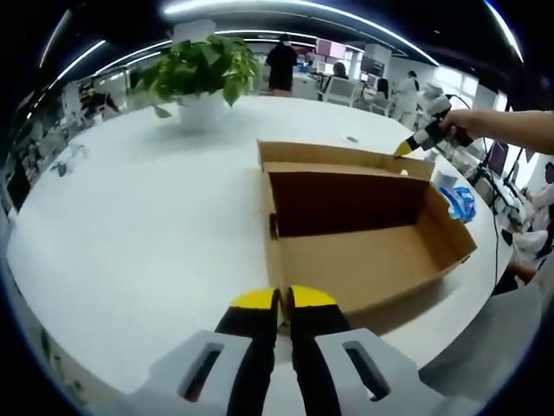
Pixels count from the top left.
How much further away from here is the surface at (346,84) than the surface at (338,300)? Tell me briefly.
Estimated 76.6 in.
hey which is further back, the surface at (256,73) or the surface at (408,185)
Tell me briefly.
That would be the surface at (256,73).
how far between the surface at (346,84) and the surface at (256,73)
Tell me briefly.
93.8 in or so.
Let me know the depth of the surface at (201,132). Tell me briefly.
That's 18.8 in.
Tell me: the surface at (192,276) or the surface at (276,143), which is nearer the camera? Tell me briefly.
Pretty sure it's the surface at (192,276).
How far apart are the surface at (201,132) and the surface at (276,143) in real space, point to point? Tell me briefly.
Approximately 11.8 in.
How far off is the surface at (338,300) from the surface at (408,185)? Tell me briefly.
Estimated: 8.2 in.
